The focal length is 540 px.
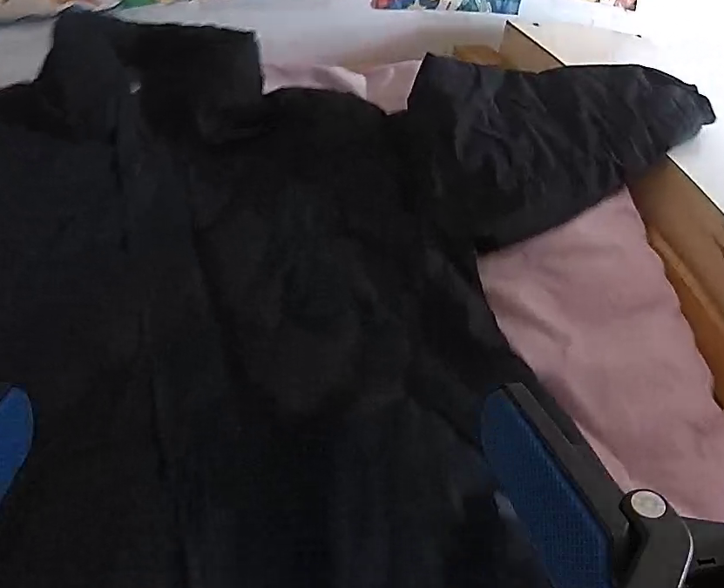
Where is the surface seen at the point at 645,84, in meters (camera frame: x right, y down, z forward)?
(0.363, -0.239, 0.559)

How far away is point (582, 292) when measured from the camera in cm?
47.1

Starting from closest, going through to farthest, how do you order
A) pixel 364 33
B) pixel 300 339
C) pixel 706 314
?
pixel 300 339, pixel 706 314, pixel 364 33

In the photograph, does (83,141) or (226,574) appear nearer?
(226,574)

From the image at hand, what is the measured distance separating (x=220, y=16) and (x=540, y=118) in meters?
0.405

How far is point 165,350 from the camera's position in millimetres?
370

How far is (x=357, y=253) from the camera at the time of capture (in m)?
0.460

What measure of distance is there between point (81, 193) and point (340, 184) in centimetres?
24.0

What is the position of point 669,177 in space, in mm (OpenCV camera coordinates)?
(355, -117, 524)

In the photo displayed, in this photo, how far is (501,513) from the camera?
0.280 meters

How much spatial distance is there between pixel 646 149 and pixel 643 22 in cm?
53.2

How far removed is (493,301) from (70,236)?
0.369m

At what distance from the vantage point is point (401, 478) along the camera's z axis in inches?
11.68

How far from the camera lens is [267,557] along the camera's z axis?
0.256 meters

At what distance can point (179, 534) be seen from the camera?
0.259 meters

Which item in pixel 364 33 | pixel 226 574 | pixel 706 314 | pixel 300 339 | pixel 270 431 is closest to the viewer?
pixel 226 574

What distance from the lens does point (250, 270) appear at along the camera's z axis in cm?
43.4

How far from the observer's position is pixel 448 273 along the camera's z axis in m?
0.457

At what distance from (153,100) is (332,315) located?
278 millimetres

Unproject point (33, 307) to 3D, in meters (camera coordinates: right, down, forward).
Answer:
(-0.243, 0.016, 0.347)

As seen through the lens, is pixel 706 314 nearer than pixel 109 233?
No

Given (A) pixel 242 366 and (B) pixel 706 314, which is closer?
(A) pixel 242 366

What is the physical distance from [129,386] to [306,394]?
0.124 metres
